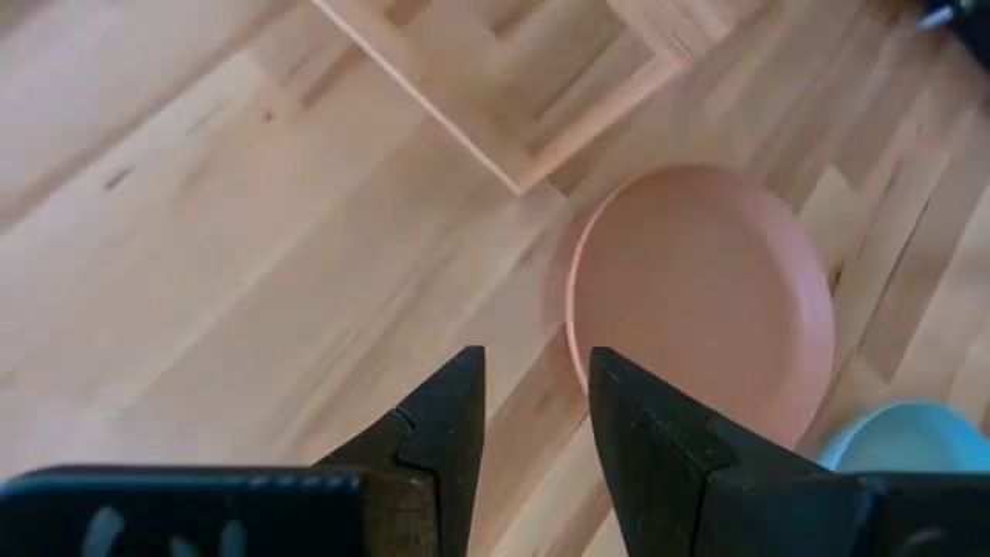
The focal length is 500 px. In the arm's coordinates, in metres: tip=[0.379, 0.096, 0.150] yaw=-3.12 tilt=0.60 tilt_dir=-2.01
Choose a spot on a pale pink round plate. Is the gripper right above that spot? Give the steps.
Pale pink round plate: at (699, 287)
Going straight down, the gripper lands at: (429, 374)
Gap right in the image ≈ 0.172 m
Gap up in the image ≈ 0.054 m
Image right, in the arm's axes = (cos(yaw), sin(yaw)) = (cos(-3.12), sin(-3.12)) = (-1.000, -0.022)
Image up, in the arm's axes = (-sin(yaw), cos(yaw)) = (0.022, -1.000)
Move = gap right · image right + gap up · image up = 0.172 · (-1.000, -0.022) + 0.054 · (0.022, -1.000) = (-0.171, -0.058) m
New position = tip + move = (0.379, 0.096) + (-0.171, -0.058) = (0.208, 0.038) m
Length of the move = √((-0.171)² + (-0.058)²) = 0.181 m
Lined up (within 0.02 m)? 0.181 ≥ 0.02, so no
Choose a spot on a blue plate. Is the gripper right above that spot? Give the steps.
Blue plate: at (913, 435)
Going straight down, the gripper lands at: (429, 374)
Gap right in the image ≈ 0.350 m
Gap up in the image ≈ -0.045 m
Image right, in the arm's axes = (cos(yaw), sin(yaw)) = (cos(-3.12), sin(-3.12)) = (-1.000, -0.022)
Image up, in the arm's axes = (-sin(yaw), cos(yaw)) = (0.022, -1.000)
Move = gap right · image right + gap up · image up = 0.350 · (-1.000, -0.022) + (-0.045) · (0.022, -1.000) = (-0.351, 0.037) m
New position = tip + move = (0.379, 0.096) + (-0.351, 0.037) = (0.028, 0.133) m
Length of the move = √((-0.351)² + 0.037²) = 0.353 m
Lined up (within 0.02 m)? 0.353 ≥ 0.02, so no
